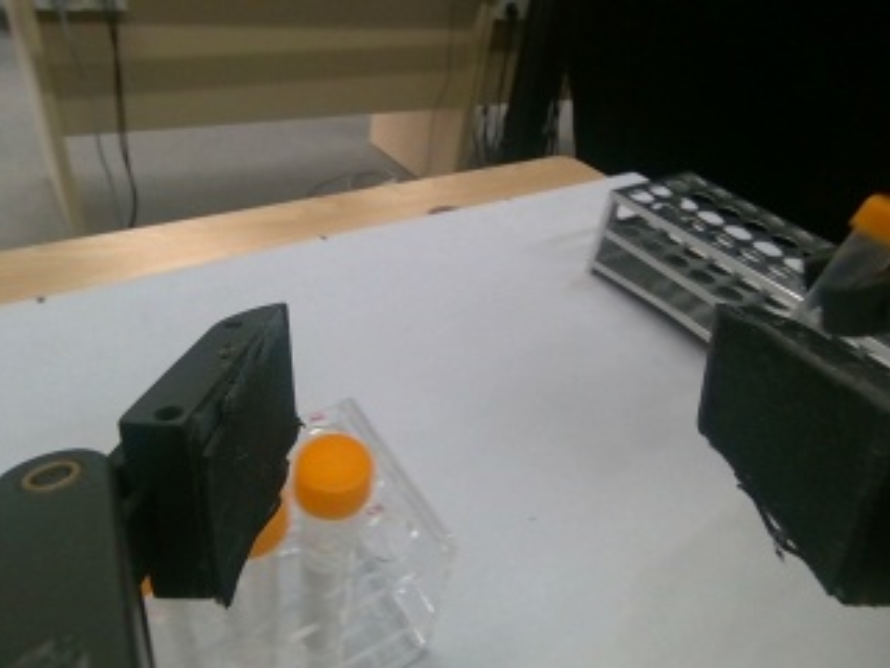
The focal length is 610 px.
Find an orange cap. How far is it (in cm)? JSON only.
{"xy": [335, 466], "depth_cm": 15.8}
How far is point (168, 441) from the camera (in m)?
0.065
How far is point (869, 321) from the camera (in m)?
0.218
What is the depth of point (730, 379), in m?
0.095
